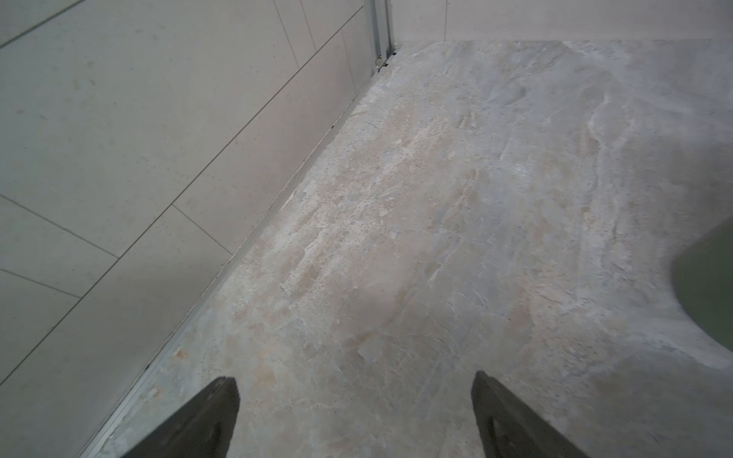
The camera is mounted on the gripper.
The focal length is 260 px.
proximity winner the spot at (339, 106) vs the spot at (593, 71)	The spot at (593, 71).
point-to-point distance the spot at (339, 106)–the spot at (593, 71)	29.2 centimetres.
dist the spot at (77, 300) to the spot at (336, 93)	34.9 centimetres.
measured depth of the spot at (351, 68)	37.9 centimetres.
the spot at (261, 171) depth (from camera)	30.5 centimetres.
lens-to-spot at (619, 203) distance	18.2 centimetres.
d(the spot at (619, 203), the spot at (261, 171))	32.9 centimetres.
